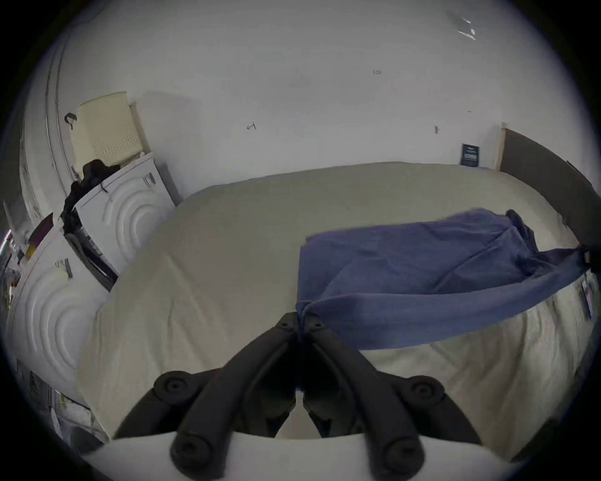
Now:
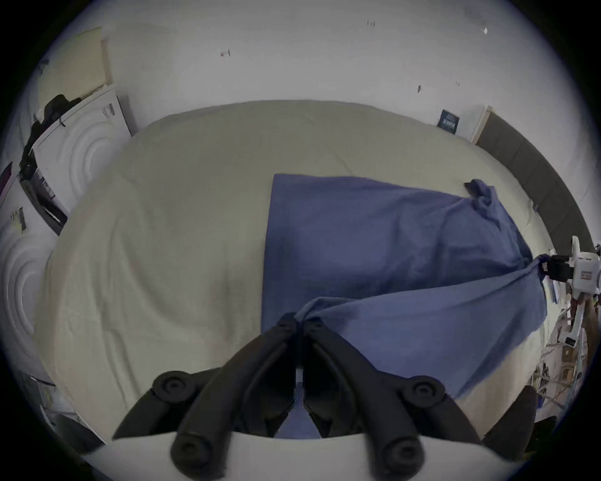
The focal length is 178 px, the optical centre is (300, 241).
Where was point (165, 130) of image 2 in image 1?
[206, 204]
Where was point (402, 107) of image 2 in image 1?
[426, 151]
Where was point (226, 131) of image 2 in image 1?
[262, 213]
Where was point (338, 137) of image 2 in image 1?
[368, 212]
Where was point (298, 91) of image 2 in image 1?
[325, 156]
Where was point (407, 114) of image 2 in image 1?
[432, 156]
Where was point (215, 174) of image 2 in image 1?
[255, 270]
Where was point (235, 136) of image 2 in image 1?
[271, 221]
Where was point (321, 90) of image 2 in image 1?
[347, 151]
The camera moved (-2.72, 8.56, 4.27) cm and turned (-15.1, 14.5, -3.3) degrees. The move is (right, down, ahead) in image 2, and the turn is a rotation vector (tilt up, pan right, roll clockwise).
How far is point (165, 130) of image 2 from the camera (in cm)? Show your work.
Same point in image 1: (206, 204)
Lens distortion: too large to triangulate
Depth by eye ≈ 49.4 cm
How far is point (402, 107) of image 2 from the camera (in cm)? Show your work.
Same point in image 1: (426, 151)
Lens distortion: too large to triangulate
Depth by eye ≈ 67.7 cm
